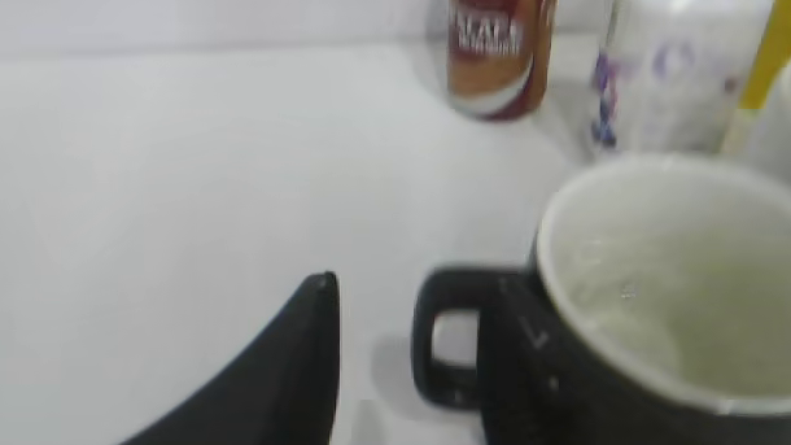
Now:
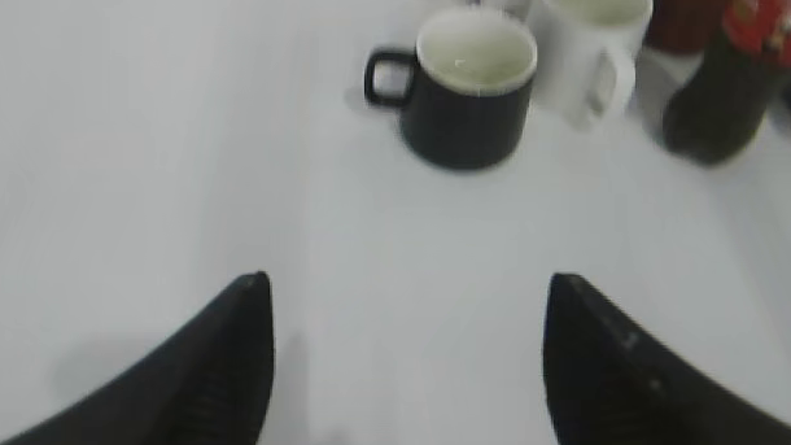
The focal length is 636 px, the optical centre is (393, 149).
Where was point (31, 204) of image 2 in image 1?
out of view
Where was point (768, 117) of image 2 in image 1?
out of view
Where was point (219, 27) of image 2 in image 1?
[140, 222]
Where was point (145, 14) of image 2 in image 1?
[16, 208]
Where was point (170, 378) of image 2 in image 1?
on the gripper
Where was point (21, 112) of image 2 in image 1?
out of view
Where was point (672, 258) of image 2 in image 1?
out of view
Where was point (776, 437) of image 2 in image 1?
on the gripper
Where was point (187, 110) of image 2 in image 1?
[28, 417]
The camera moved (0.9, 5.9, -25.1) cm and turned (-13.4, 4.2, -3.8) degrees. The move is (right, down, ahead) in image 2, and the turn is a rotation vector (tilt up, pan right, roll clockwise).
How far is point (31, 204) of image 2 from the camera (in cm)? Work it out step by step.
Match in image 1: out of view, so can't triangulate
Depth by eye ≈ 41.6 cm
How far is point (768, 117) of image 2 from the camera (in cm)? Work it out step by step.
Match in image 1: out of view, so can't triangulate
Depth by eye ≈ 50.7 cm
